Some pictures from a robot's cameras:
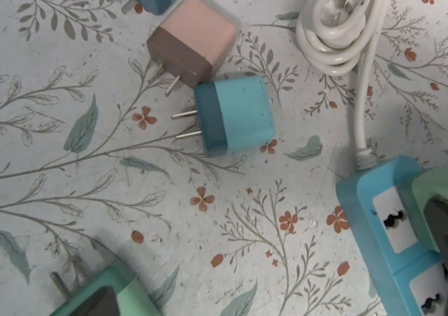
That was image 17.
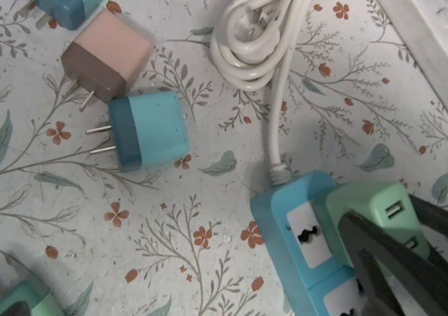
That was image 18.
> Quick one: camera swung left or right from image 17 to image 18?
right
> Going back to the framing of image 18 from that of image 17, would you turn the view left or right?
right
